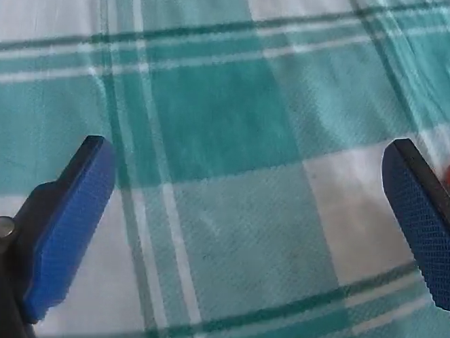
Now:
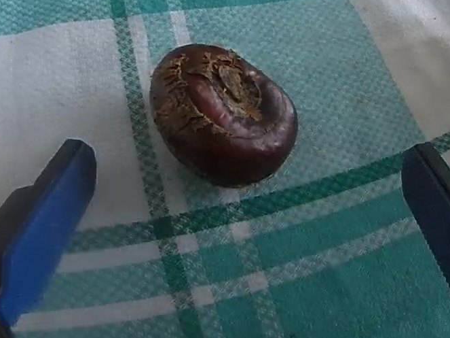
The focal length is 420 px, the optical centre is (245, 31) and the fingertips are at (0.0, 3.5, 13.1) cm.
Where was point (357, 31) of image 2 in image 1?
[304, 197]
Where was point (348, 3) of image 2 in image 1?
[302, 171]
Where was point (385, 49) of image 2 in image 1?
[324, 212]
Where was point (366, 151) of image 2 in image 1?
[292, 293]
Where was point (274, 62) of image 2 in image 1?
[235, 225]
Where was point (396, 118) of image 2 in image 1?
[319, 269]
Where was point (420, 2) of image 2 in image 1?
[366, 165]
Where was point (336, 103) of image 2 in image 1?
[276, 258]
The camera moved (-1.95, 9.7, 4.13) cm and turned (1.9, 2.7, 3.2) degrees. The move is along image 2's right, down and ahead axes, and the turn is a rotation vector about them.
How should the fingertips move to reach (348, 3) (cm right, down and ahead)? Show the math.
In image 1: (302, 171)
Lens distortion: small
With the camera's turn undone = (302, 171) rotated by (-1.9, -2.7, -3.2) degrees = (291, 183)
Disparity in y = 183 − 3 = 180 px
Pixels from centre = 183 − 31 = 152 px
Depth = (focal length × move down − pixels from centre × move ahead) ÷ disparity = (420 × 9.7 − 152 × 4.13) ÷ 180 = (4074 − 627.76) ÷ 180 = 3446.24 ÷ 180 = 19.1 cm
Right of the camera = (x − centre x) × depth ÷ focal length = (348 − 245) × 19.1 ÷ 420 = 4.7 cm
Down from the camera = (y − centre y) × depth ÷ focal length = (3 − 31) × 19.1 ÷ 420 = -1.3 cm
Offset = (right, down, depth) − fingertips = (4.7, -1.3, 19.1) − (0.0, 3.5, 13.1) = (4.7, -4.8, 6.0) cm
Between the fingers? no
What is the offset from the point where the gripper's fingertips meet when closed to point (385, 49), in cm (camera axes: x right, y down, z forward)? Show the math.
In image 1: (324, 212)
Lens distortion: too large to triangulate
Estimated depth ≈ 16.9 cm
Right of the camera ≈ 5.8 cm
Down from the camera ≈ 0.8 cm
Offset = (right, down, depth) − fingertips = (5.8, 0.8, 16.9) − (0.0, 3.5, 13.1) = (5.8, -2.7, 3.8) cm
Between the fingers? no
